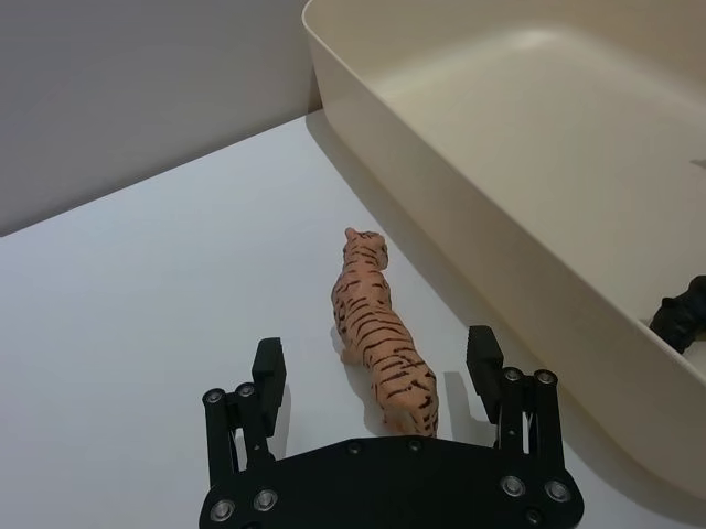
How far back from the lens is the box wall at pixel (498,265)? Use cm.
Approximately 19.0 centimetres.
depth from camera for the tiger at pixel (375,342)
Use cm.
Close to 16.0 centimetres.
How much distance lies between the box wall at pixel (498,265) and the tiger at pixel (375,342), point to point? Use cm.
My estimate is 6.9 centimetres.
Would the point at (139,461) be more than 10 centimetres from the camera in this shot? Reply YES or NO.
YES.
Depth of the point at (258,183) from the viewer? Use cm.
Roughly 27.4 centimetres.
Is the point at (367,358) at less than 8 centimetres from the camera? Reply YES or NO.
NO.
